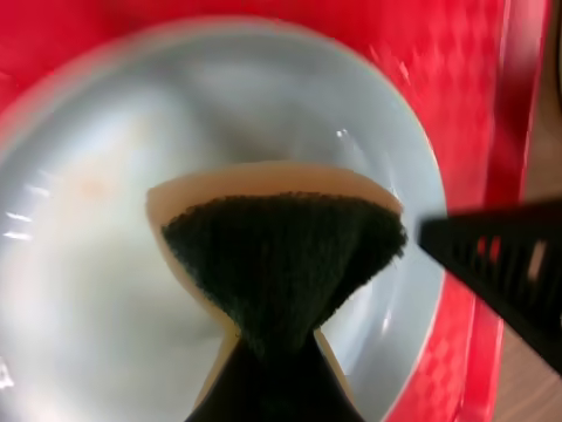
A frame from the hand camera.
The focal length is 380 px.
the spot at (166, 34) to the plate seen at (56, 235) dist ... 6.6 centimeters.
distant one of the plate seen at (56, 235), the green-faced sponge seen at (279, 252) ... The plate.
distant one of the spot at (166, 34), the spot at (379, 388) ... The spot at (379, 388).
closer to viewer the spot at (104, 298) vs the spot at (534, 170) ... The spot at (104, 298).
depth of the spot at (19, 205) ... 10.2 centimeters.
